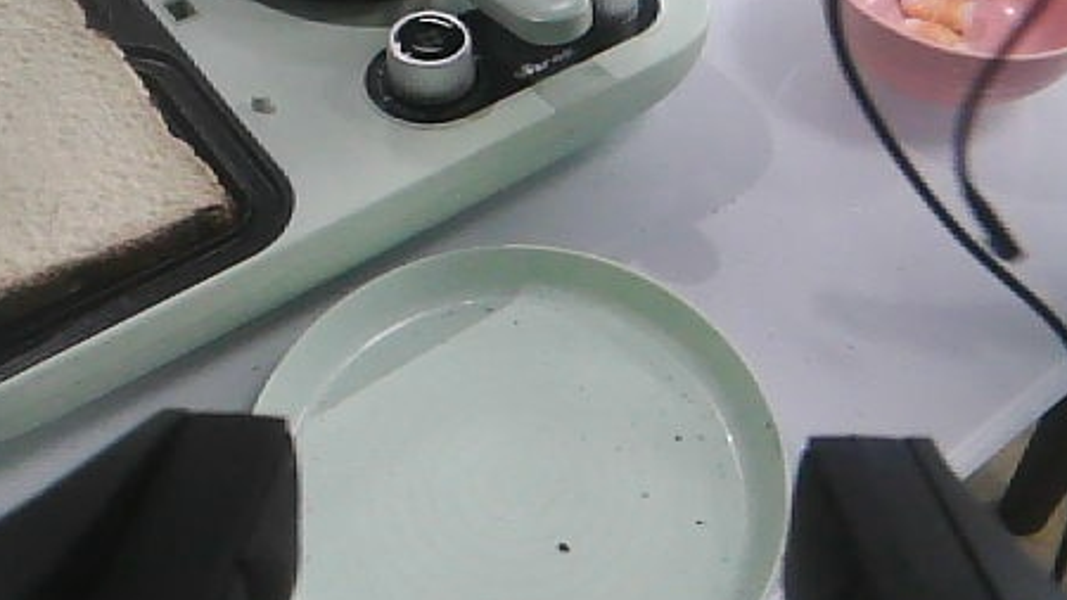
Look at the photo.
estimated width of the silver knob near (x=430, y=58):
3.2 centimetres
